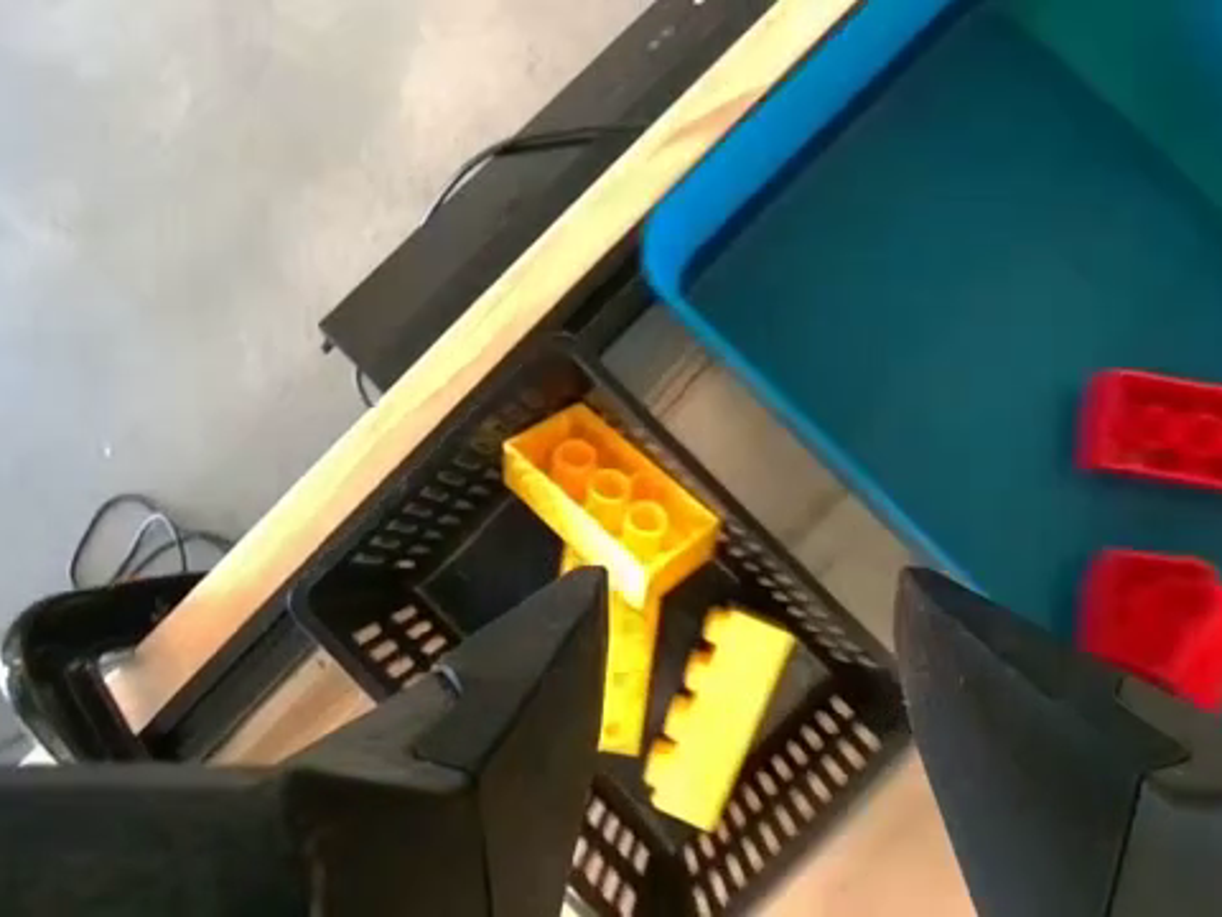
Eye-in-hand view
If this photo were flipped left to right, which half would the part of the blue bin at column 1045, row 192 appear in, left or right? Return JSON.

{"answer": "left"}

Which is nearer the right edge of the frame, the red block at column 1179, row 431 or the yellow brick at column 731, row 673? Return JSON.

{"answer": "the red block"}

